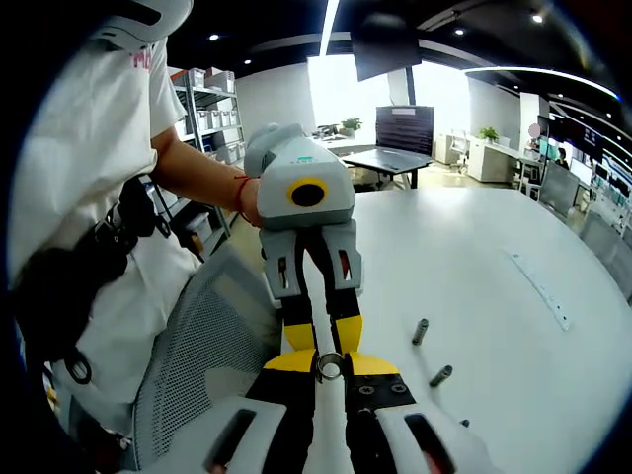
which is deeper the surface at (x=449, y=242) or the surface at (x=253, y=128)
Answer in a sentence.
Between the surface at (x=449, y=242) and the surface at (x=253, y=128), the more distant from the lens is the surface at (x=253, y=128).
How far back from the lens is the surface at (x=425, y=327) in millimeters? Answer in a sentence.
The surface at (x=425, y=327) lies at roughly 254 millimeters from the camera.
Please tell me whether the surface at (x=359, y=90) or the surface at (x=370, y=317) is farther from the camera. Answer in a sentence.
Depth comparison of the surface at (x=359, y=90) and the surface at (x=370, y=317): the farther is the surface at (x=359, y=90).
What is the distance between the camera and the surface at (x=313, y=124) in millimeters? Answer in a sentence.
In this image, the depth of the surface at (x=313, y=124) is roughly 3432 millimeters.
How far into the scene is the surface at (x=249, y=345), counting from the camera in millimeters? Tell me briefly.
The surface at (x=249, y=345) is at a depth of 297 millimeters.
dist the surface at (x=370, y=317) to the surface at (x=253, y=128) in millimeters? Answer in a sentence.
Measured in 3D, the distance from the surface at (x=370, y=317) to the surface at (x=253, y=128) is 4163 millimeters.
